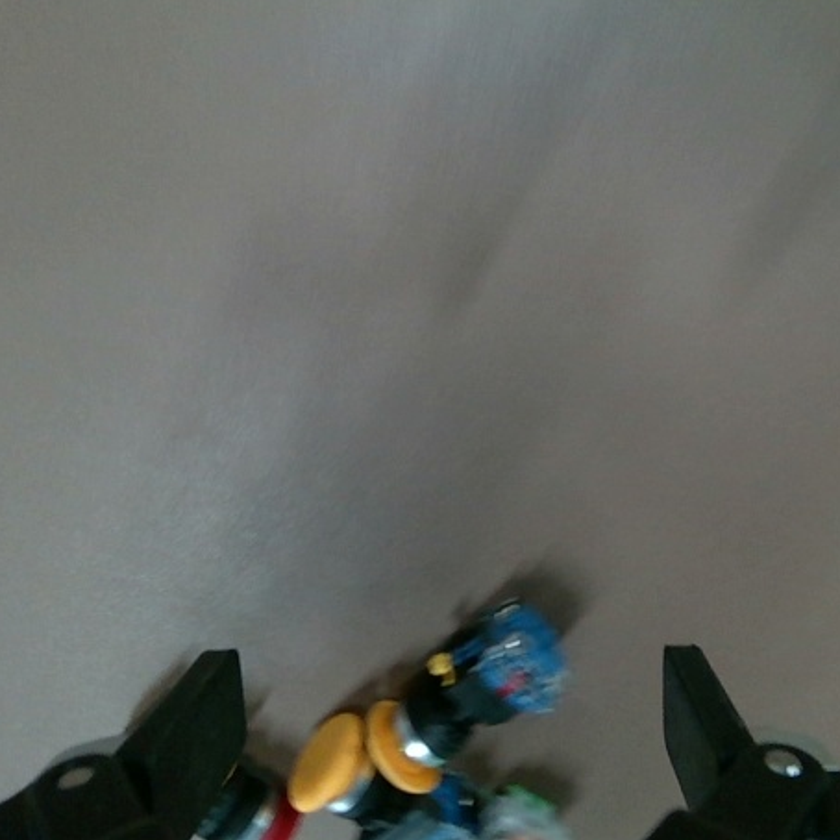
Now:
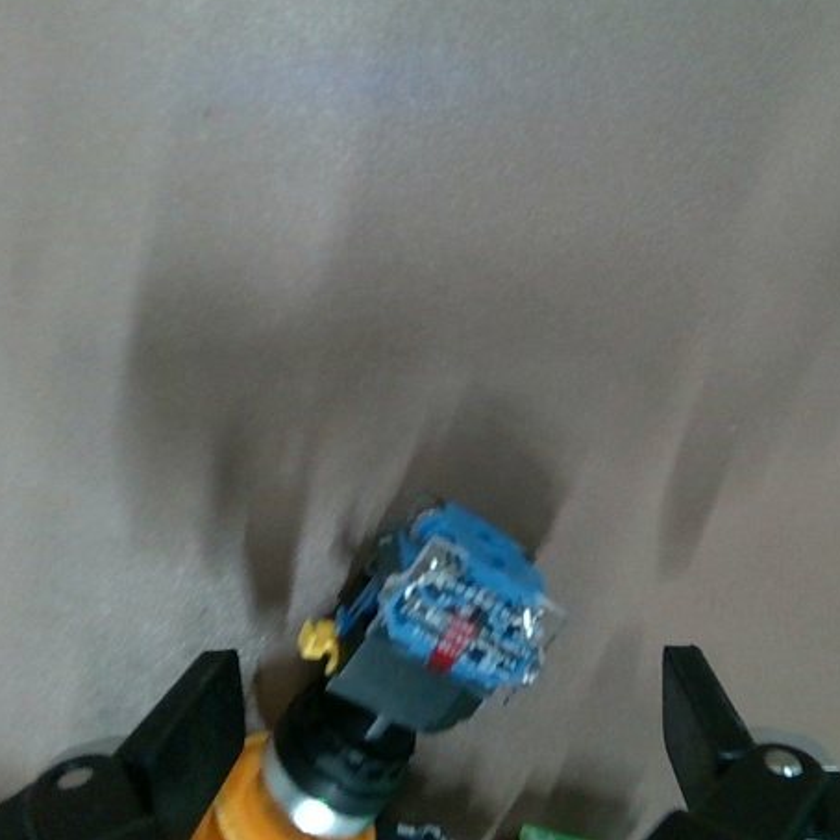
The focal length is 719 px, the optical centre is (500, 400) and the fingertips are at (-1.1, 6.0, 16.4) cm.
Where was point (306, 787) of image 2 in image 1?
[420, 735]
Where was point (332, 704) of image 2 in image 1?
[440, 700]
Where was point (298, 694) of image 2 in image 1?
[419, 687]
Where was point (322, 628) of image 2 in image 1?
[442, 657]
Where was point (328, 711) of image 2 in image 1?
[437, 702]
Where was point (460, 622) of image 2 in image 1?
[520, 675]
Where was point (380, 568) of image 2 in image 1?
[480, 635]
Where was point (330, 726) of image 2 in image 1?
[436, 710]
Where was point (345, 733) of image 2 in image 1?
[443, 715]
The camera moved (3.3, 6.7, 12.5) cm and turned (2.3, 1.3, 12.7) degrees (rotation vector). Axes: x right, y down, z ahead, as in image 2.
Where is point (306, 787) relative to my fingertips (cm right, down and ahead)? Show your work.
Same point in image 1: (420, 735)
Lens distortion: small
Corrected for the turn = (420, 735) rotated by (-2.3, -1.3, -12.7) degrees = (482, 783)
Disparity in x = 482 − 306 = 176 px
Pixels from centre = 482 − 500 = -18 px
Depth = (focal length × move right − pixels from centre × move ahead) / disparity = (719 × 3.3 − (-18) × 12.5) / 176 = (2372.7 − (-225)) / 176 = 2597.7 / 176 = 14.8 cm
Right of the camera = (x − centre x) × depth / focal length = (306 − 500) × 14.8 / 719 = -4.0 cm
Down from the camera = (y − centre y) × depth / focal length = (787 − 400) × 14.8 / 719 = 8.0 cm
From the fingertips = (right, down, depth) − fingertips = (-4.0, 8.0, 14.8) − (-1.1, 6.0, 16.4) = (-2.9, 2.0, -1.6) cm
Would the fingertips close on that exact spot? no
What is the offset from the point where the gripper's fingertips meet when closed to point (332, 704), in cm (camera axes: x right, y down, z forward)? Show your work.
Same point in image 1: (440, 700)
Lens distortion: small
Corrected for the turn = (440, 700) rotated by (-2.3, -1.3, -12.7) degrees = (494, 742)
Disparity in x = 494 − 332 = 162 px
Pixels from centre = 494 − 500 = -6 px
Depth = (focal length × move right − pixels from centre × move ahead) / disparity = (719 × 3.3 − (-6) × 12.5) / 162 = (2372.7 − (-75)) / 162 = 2447.7 / 162 = 15.1 cm
Right of the camera = (x − centre x) × depth / focal length = (332 − 500) × 15.1 / 719 = -3.5 cm
Down from the camera = (y − centre y) × depth / focal length = (704 − 400) × 15.1 / 719 = 6.4 cm
From the fingertips = (right, down, depth) − fingertips = (-3.5, 6.4, 15.1) − (-1.1, 6.0, 16.4) = (-2.4, 0.4, -1.3) cm
Would the fingertips close on that exact spot? maybe
